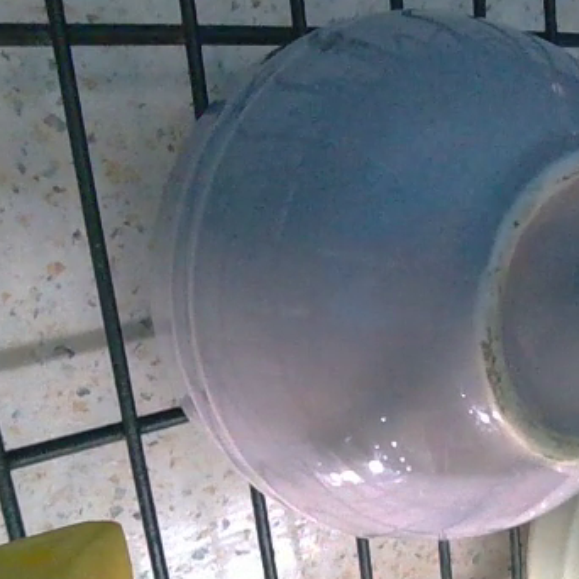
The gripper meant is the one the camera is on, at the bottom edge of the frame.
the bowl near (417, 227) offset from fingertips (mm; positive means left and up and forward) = (-8, +41, +25)
